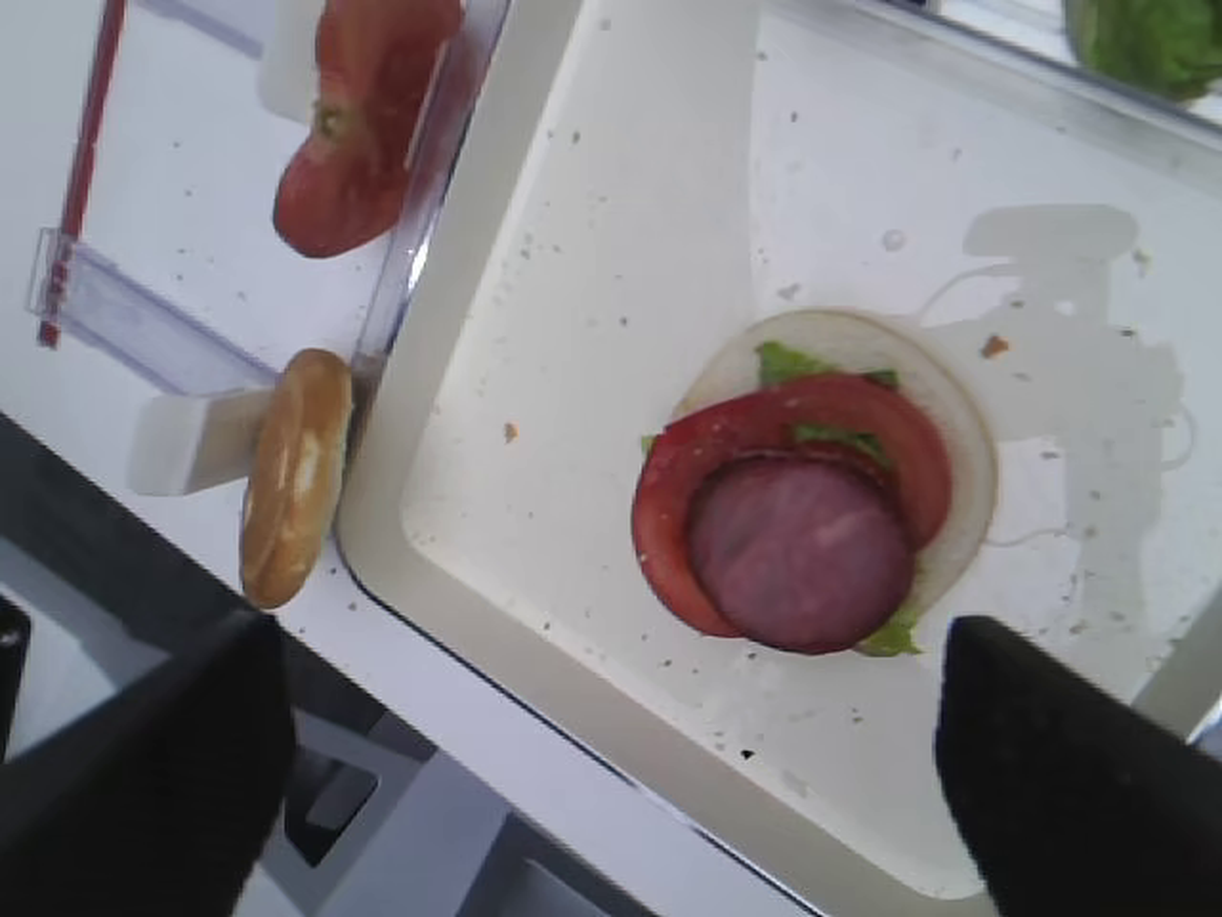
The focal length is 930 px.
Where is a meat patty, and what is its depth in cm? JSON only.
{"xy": [799, 553], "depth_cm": 24.8}
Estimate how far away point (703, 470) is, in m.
0.262
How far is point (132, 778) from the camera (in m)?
0.084
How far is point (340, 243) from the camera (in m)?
0.293
